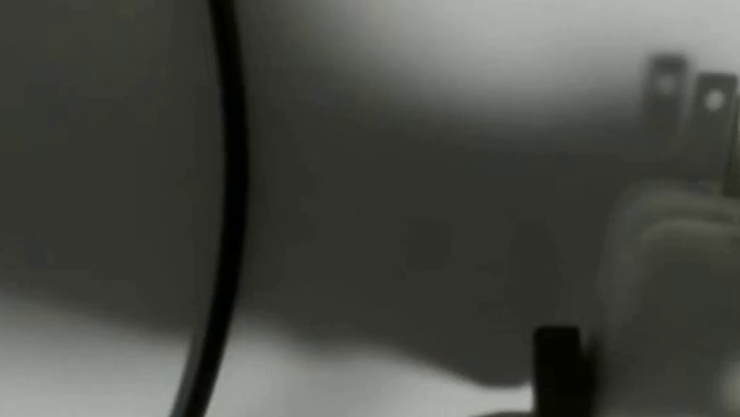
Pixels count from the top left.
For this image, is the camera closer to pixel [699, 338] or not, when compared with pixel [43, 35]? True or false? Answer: True.
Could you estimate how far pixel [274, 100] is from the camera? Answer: 166 millimetres.
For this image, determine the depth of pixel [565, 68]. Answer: 160 millimetres.
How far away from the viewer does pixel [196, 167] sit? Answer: 171 millimetres.
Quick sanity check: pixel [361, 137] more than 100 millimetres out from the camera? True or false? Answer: True.
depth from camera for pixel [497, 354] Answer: 178 millimetres.
